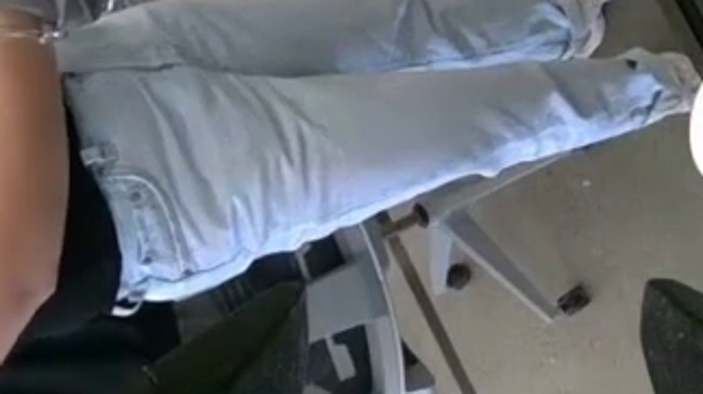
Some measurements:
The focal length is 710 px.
Query: I'd like to know which is nearer the camera: the point at (627, 375) or the point at (536, 388).
Result: point at (627, 375)
Query: Check whether the point at (88, 251) lies at a greater depth than the point at (595, 390). (Y/N)
Result: N
Query: Work out how far the point at (584, 164) is from the camera's viewpoint. Use meters.
Result: 1.31
Query: What is the distance between the camera and the point at (529, 388) in meters?
Result: 1.68
Query: Tell me the distance from the camera to the point at (381, 114). Use meters.
Result: 0.77
Query: Any idea how far the point at (595, 390) is from the point at (88, 251) in meters?
Result: 1.21
Query: Compute the norm of the vector from the point at (529, 388) to the point at (536, 388). Use meters.
Result: 0.03
Query: I need the actual distance from the point at (381, 114) to the point at (627, 375), not the on-screen one. Use meters.
Result: 0.95
